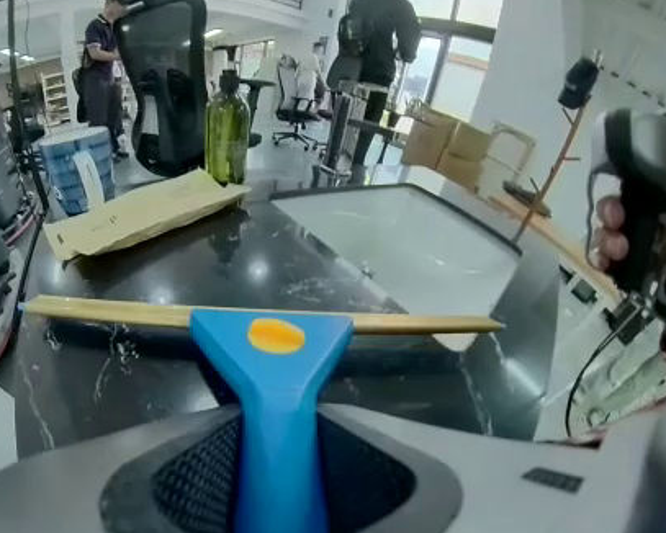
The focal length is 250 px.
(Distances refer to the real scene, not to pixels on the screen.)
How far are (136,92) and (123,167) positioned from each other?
1398 millimetres

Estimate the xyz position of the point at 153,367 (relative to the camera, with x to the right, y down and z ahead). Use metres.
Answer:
(-0.103, 0.059, 0.112)

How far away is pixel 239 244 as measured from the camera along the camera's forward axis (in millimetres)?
227

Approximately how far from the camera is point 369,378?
0.153 meters

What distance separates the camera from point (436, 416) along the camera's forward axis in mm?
145

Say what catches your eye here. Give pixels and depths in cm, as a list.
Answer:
- squeegee (275, 353): 11.0 cm

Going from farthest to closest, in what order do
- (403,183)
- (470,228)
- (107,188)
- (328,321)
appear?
(403,183) > (470,228) > (107,188) > (328,321)

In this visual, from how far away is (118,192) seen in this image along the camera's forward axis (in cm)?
23.6

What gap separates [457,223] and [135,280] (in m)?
0.538

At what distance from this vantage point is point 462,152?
3261 mm

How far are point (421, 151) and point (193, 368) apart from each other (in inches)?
168.30

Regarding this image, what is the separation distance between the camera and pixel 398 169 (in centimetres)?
70.6

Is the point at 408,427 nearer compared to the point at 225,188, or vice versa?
the point at 408,427

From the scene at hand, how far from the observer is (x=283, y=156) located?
267.6cm

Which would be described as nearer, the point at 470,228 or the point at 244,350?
the point at 244,350

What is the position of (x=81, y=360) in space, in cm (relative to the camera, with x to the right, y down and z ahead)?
(-15.0, 5.7, 9.4)

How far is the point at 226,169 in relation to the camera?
30.2 centimetres

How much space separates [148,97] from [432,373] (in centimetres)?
120.3
